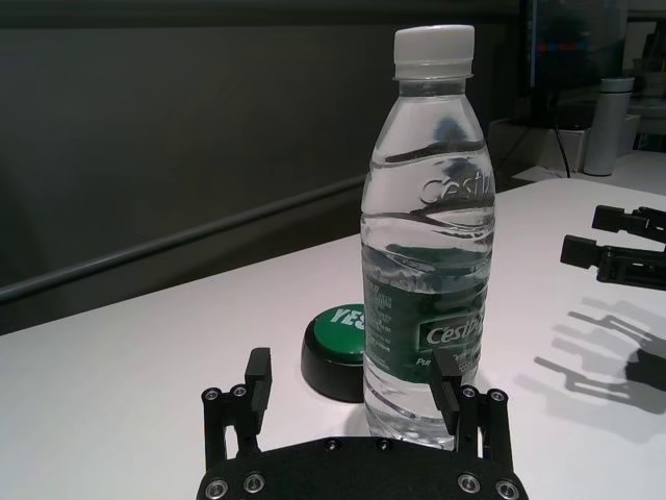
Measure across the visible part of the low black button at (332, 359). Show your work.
True span ≈ 7.0 cm
Edges: (332, 308), (332, 399)
Span in pixels = 399 − 308 = 91 px
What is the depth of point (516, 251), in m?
0.481
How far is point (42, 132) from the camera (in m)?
0.647
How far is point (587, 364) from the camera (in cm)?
30.1
